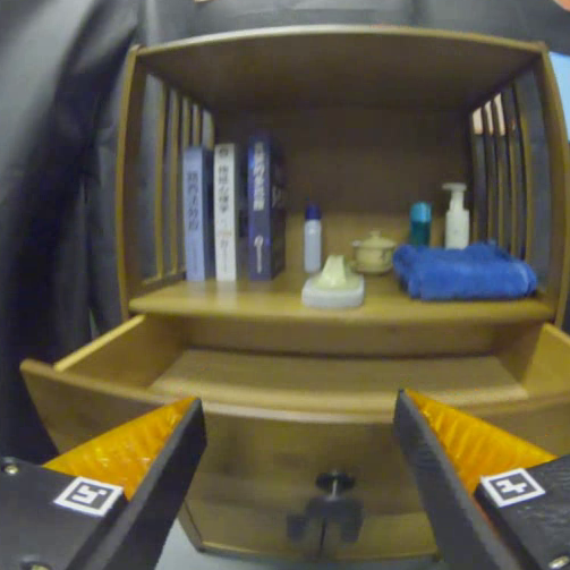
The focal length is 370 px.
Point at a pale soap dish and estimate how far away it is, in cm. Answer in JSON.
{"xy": [333, 287], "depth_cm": 42.6}
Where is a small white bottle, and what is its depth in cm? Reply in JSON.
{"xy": [312, 240], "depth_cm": 64.7}
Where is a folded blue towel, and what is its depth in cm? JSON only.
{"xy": [464, 273], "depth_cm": 43.0}
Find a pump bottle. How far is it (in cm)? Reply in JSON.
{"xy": [456, 218], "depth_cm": 61.7}
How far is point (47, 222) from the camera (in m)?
0.633
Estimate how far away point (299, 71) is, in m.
0.495
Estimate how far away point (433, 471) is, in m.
0.091
